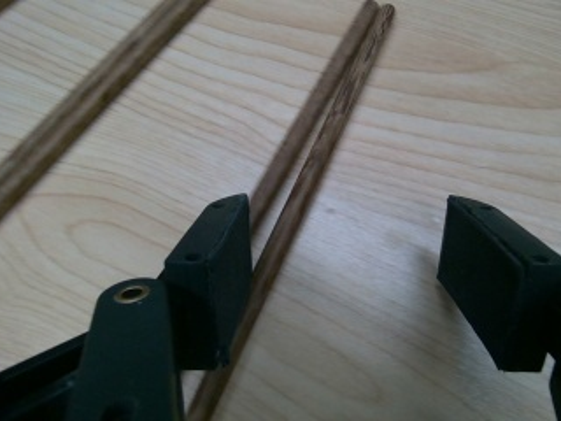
Input: Need the closer of the point at 200,307 and the point at 540,223 to the camera. Use a full sentence.
Output: Checking the point at 200,307 against the point at 540,223, the one with less depth is the point at 200,307.
Input: Checking: how far is the point at 553,23 from my camera right now, in cm? Use a full sentence.
Output: The distance between the lens and the point at 553,23 is 15.0 cm.
Input: Estimate how far the point at 540,223 lies from the point at 102,228 in the physical scene. Report lengths in cm. Use a full sentence.
Output: Measured in 3D, the distance from the point at 102,228 to the point at 540,223 is 13.7 cm.
Input: What depth does the camera see the point at 102,228 at, in cm? Use a full sentence.
Output: The depth of the point at 102,228 is 12.6 cm.
Input: By how much does the camera's distance to the point at 37,292 exceed its distance to the point at 239,264, in cm? Use a full sentence.
Output: The depth gap between the point at 239,264 and the farther point at 37,292 is 3.4 cm.
Input: What's the depth to the point at 251,207, in cm? Use a full sentence.
Output: Relative to the camera, the point at 251,207 sits at a depth of 12.4 cm.
